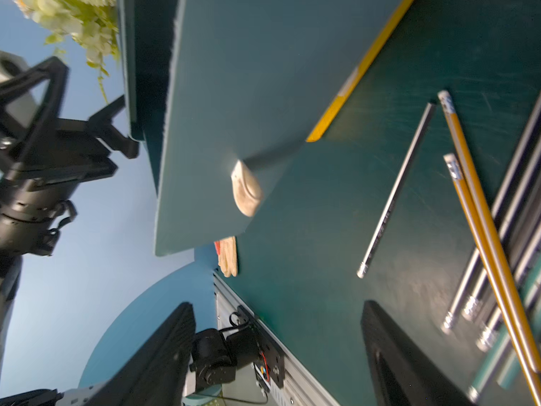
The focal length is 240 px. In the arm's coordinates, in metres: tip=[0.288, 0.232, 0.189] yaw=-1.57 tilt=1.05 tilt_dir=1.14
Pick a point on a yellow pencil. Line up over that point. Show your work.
Yellow pencil: pixel (534, 382)
Where the gripper would land: (470, 246)
Offset right in the picture: about 0.040 m
Offset up in the picture: about -0.076 m
Picture right, in the arm's axes = (cos(yaw), sin(yaw)) = (cos(-1.57), sin(-1.57)) = (0.001, -1.000)
Picture up, in the arm's axes = (-sin(yaw), cos(yaw)) = (1.000, 0.001)
Move = offset right * picture right + offset up * picture up = 0.040 * (0.001, -1.000) + (-0.076) * (1.000, 0.001) = (-0.076, -0.040) m
Target = tip + move = (0.288, 0.232) + (-0.076, -0.040) = (0.212, 0.192) m
Distance to move = sqrt((-0.076)^2 + (-0.040)^2) = 0.086 m
Already lined up (within 0.02 m)? 0.086 >= 0.02, so no
